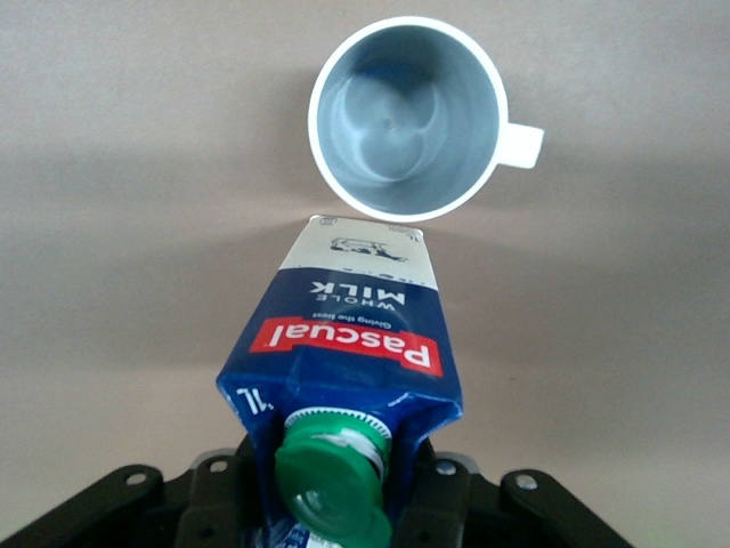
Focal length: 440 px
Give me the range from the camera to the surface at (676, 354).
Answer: Seen from the camera, the surface at (676, 354) lies at a depth of 0.337 m.
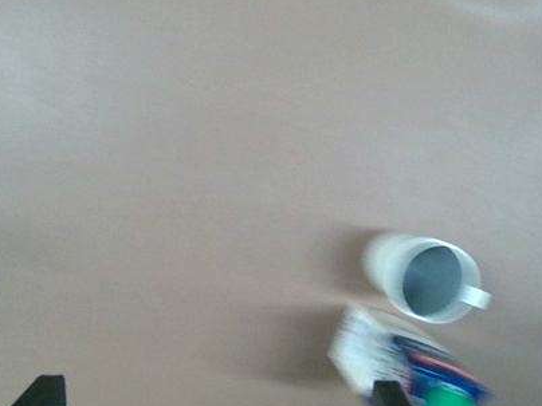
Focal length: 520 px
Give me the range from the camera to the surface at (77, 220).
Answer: Seen from the camera, the surface at (77, 220) lies at a depth of 0.577 m.
